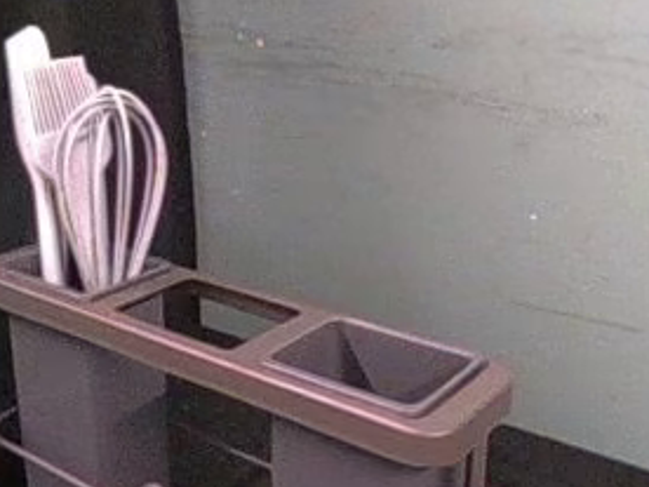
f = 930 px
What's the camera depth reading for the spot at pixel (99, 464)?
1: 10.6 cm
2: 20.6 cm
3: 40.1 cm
3: 40.1 cm
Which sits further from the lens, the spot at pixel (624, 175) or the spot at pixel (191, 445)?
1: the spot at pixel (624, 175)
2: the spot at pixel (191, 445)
1: the spot at pixel (624, 175)
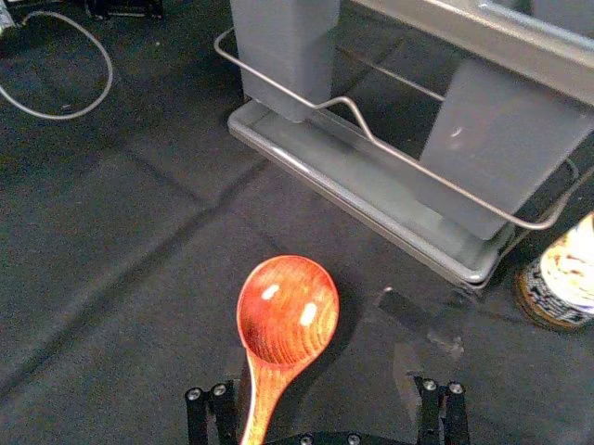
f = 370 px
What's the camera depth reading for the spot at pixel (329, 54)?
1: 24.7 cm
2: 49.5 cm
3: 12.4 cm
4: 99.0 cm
1: 24.7 cm
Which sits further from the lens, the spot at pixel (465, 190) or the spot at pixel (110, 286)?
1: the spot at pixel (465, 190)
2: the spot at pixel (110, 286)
2: the spot at pixel (110, 286)
